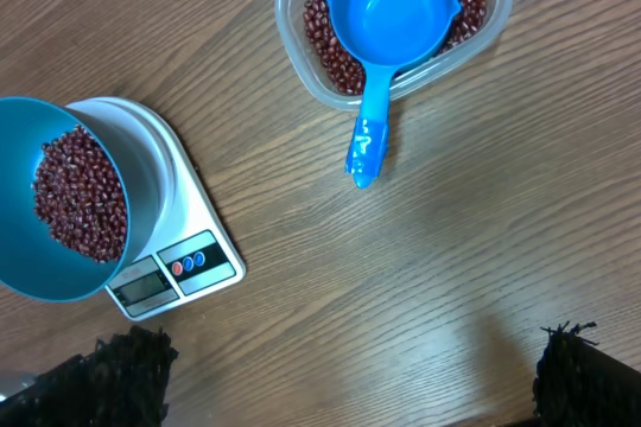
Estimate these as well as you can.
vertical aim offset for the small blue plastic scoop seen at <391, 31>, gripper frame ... up 7.5 cm
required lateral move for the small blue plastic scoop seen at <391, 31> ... right
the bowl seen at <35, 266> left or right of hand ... left
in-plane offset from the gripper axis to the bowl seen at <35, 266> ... left 29.3 cm, down 11.7 cm
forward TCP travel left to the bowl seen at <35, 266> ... 21.9 cm
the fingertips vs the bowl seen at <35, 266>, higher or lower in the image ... lower
